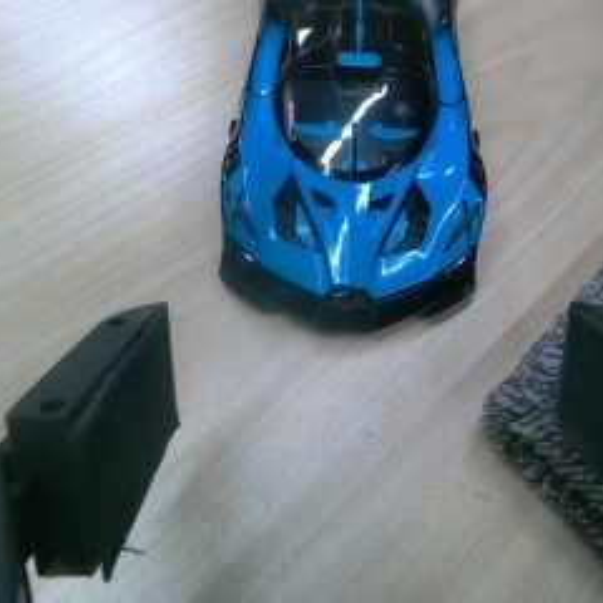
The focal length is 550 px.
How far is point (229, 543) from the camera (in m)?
0.12
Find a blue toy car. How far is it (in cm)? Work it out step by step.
Position in the image: (353, 172)
Edges: (224, 164), (481, 164)
Size in the image = 481 − 224 = 257 px
Real size ≈ 6.5 cm
Depth = focal length × real size ÷ size in the image = 550 × 6.5 ÷ 257 = 13.9 cm
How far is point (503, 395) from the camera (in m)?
0.11
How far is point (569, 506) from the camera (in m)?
0.11
